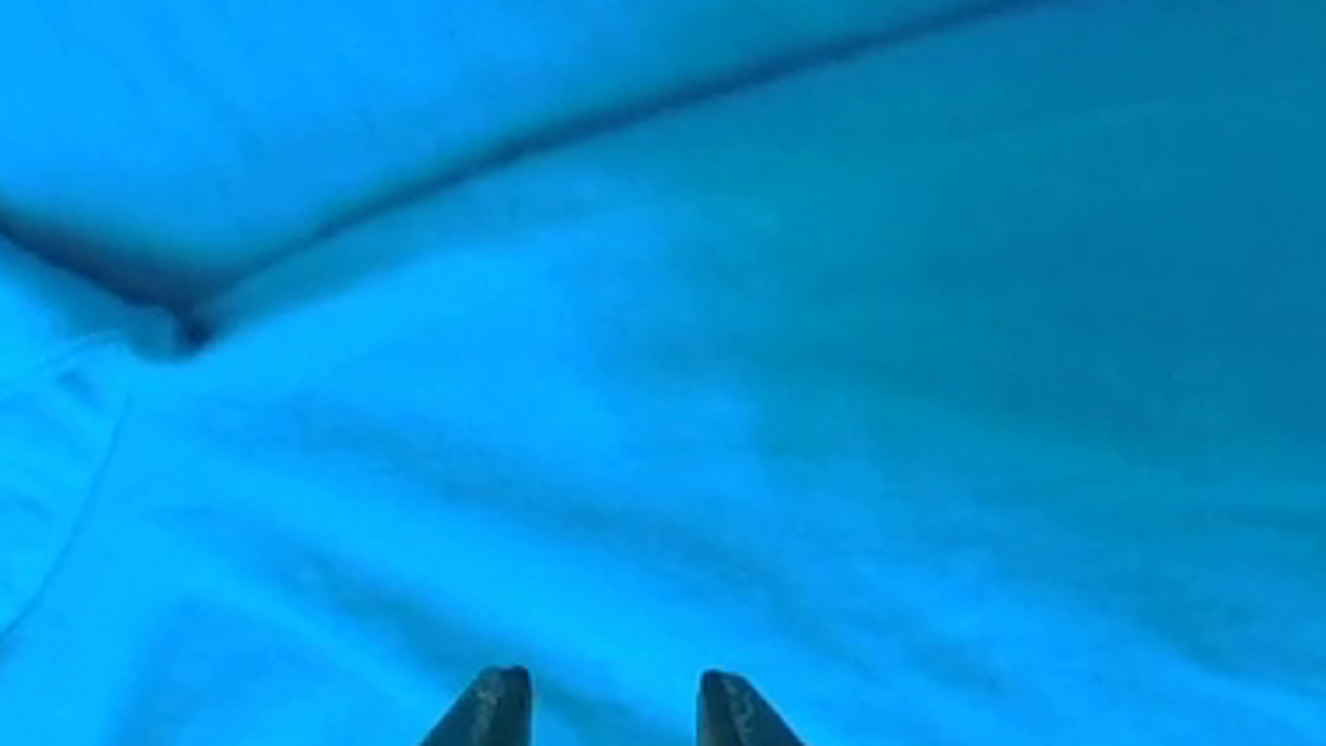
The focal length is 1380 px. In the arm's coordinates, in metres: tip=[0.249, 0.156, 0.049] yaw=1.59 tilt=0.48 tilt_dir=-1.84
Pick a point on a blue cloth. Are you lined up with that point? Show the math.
Blue cloth: pixel (1005, 208)
Where the gripper would land: (733, 507)
Gap right in the image ≈ 0.026 m
Gap up in the image ≈ 0.047 m
Image right, in the arm's axes = (cos(yaw), sin(yaw)) = (cos(1.59), sin(1.59)) = (-0.019, 1.000)
Image up, in the arm's axes = (-sin(yaw), cos(yaw)) = (-1.000, -0.019)
Move = gap right × image right + gap up × image up = 0.026 × (-0.019, 1.000) + 0.047 × (-1.000, -0.019) = (-0.047, 0.025) m
Goal = tip + move = (0.249, 0.156) + (-0.047, 0.025) = (0.202, 0.181) m
Distance to move = √((-0.047)² + 0.025²) = 0.053 m
Lined up (within 0.02 m)? 0.053 ≥ 0.02, so no
